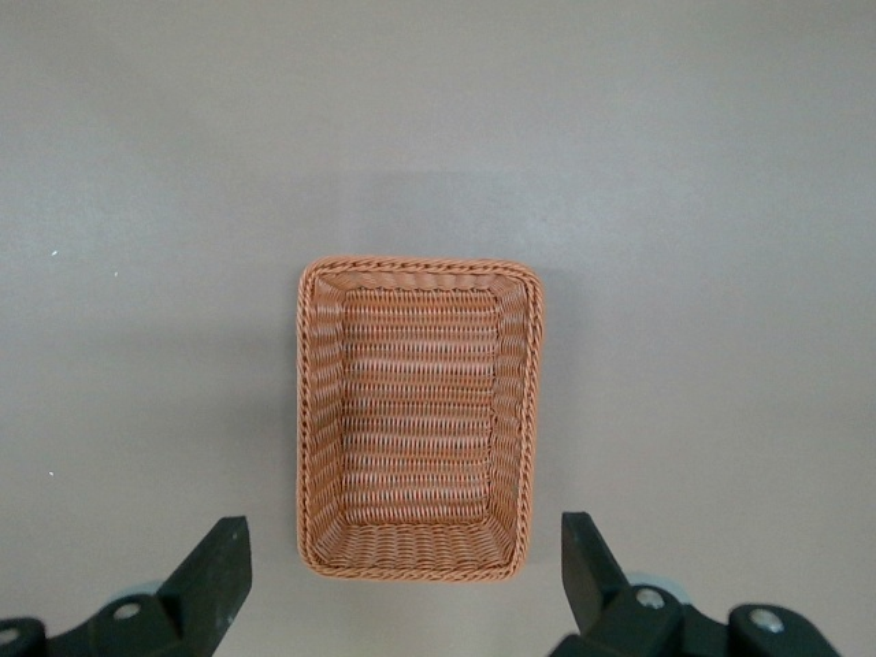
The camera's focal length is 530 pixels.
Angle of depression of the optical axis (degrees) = 83 deg
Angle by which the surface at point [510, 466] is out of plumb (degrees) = 24 deg
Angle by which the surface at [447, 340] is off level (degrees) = 1 deg
